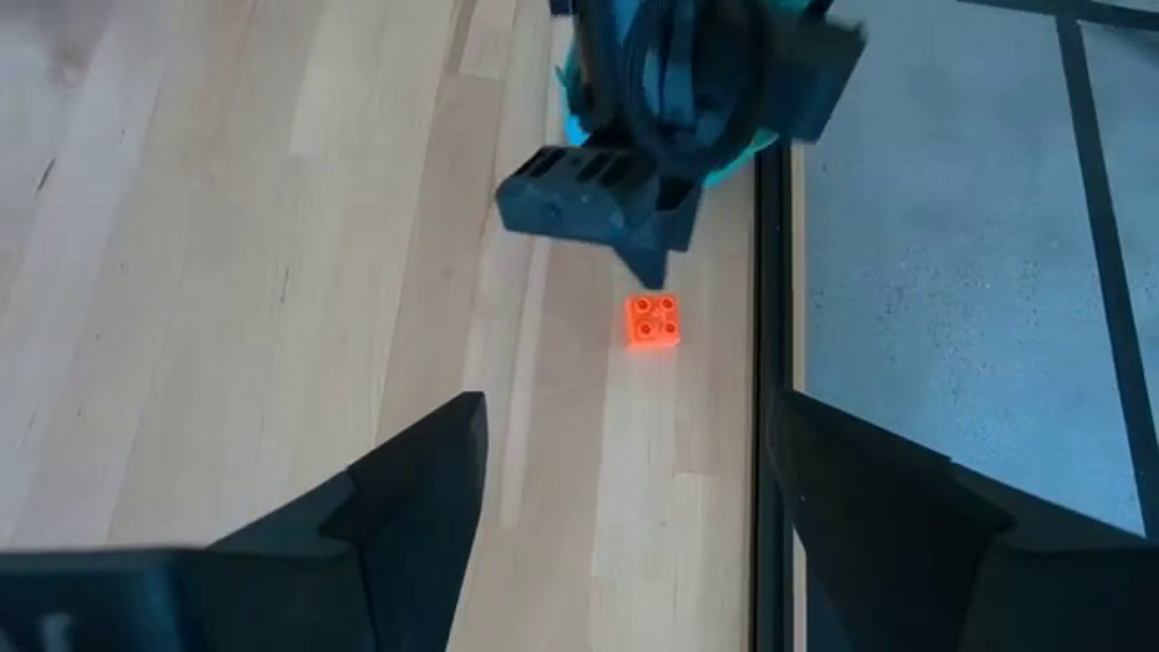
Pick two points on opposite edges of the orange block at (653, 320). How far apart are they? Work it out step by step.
Actual size ≈ 3.3 cm
Edge pixels: (627, 322), (678, 319)
Apparent size = √((678 − 627)² + (322 − 319)²) = 51 px
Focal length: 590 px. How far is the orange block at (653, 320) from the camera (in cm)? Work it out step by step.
Distance from the camera = focal length × actual size / apparent size = 590 × 3.3 / 51 = 38.2 cm
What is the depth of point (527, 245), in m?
0.412
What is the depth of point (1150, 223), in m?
1.494
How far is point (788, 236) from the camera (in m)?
0.421
